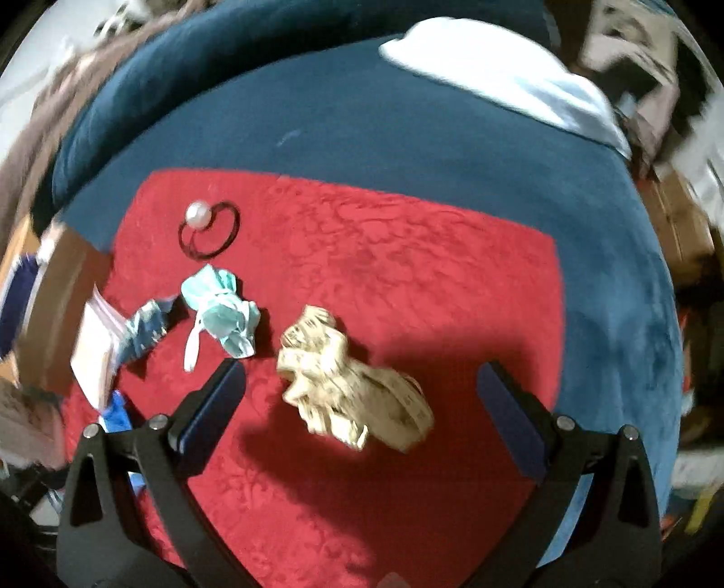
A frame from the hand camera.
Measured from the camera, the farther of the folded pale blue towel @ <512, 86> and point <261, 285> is the folded pale blue towel @ <512, 86>.
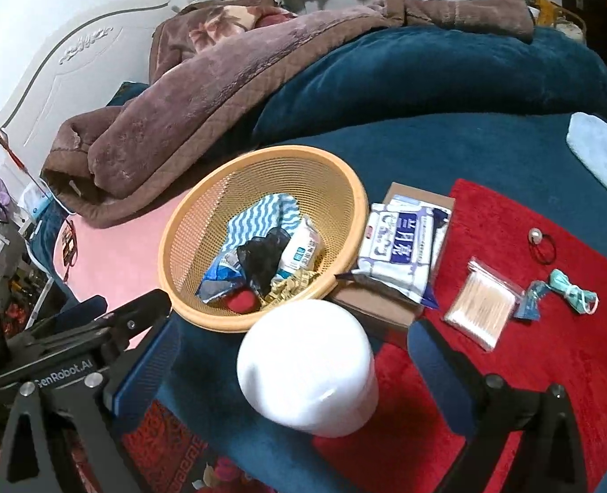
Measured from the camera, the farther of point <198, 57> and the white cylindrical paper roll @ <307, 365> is point <198, 57>.
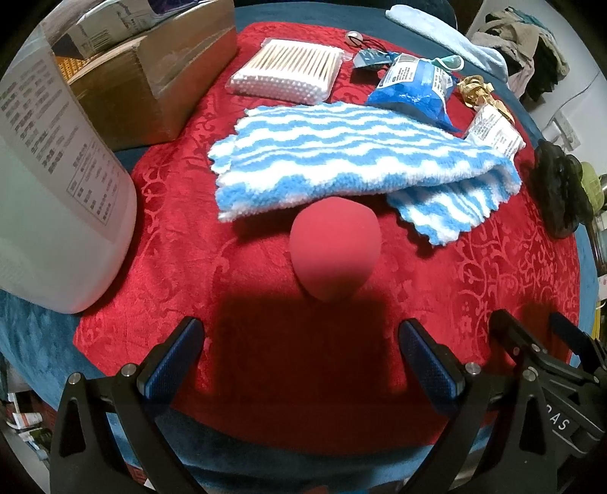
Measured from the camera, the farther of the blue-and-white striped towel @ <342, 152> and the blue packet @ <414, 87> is the blue packet.
